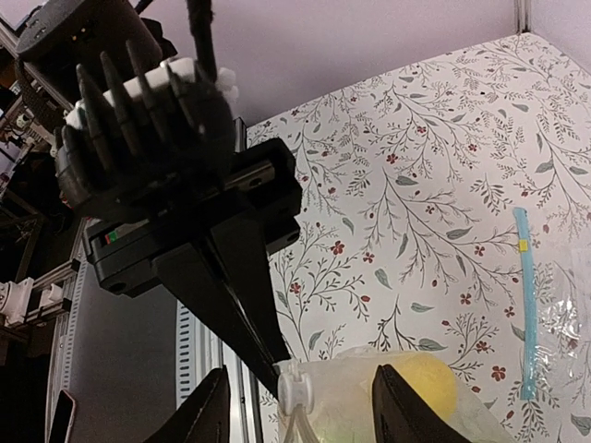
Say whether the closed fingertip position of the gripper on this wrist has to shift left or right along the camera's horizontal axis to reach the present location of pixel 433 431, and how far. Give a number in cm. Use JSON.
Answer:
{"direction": "right", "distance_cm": 2.9}

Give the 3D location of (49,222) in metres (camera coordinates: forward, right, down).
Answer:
(2.826, -2.817, 0.032)

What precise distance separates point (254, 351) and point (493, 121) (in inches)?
19.36

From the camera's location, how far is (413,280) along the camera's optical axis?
0.352 m

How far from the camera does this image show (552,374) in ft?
0.738

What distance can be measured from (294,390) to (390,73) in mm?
617

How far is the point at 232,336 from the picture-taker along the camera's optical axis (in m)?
0.113

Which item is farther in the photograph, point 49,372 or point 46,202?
point 46,202

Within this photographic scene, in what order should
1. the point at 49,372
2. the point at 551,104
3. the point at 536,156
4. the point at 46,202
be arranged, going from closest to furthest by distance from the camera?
1. the point at 536,156
2. the point at 551,104
3. the point at 49,372
4. the point at 46,202

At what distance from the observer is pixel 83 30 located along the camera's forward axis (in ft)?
0.306

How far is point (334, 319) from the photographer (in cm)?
36.5

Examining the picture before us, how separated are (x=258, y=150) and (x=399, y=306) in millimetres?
280

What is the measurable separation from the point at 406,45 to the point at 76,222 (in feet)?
10.688

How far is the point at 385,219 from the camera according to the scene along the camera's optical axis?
0.410 metres

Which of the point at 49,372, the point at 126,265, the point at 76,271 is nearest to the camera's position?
the point at 126,265

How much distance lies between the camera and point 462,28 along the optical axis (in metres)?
0.545

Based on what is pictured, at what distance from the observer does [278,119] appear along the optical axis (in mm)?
631

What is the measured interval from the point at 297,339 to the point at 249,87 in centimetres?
50.9

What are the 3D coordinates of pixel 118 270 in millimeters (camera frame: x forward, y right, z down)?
(108, -69, 20)

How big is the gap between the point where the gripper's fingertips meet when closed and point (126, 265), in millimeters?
77

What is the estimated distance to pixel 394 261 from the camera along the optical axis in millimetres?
374

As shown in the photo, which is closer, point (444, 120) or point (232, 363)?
point (232, 363)

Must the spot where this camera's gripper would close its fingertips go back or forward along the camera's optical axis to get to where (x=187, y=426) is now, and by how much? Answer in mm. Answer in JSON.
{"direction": "back", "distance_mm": 34}

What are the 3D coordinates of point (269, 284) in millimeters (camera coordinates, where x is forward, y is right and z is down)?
(120, -11, 25)

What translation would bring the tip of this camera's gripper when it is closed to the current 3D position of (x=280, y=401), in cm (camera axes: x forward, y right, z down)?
(2.1, -0.8, 2.2)

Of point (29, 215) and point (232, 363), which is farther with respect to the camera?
point (29, 215)

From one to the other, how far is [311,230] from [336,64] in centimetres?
38.0
